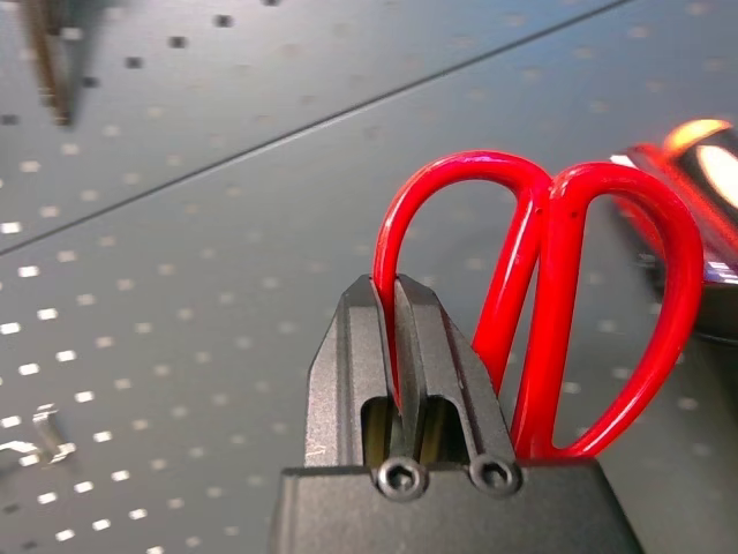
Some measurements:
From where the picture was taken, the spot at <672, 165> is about 7.6 in away.
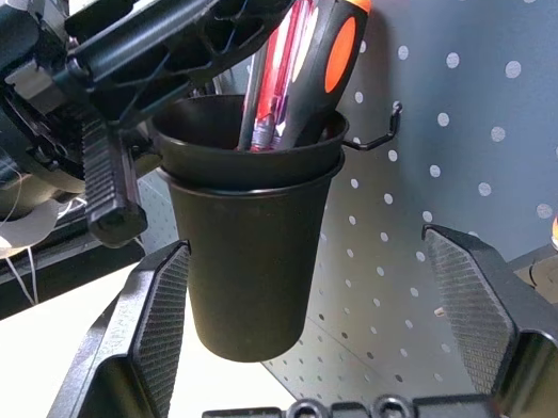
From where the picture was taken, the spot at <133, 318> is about 3.5 in away.
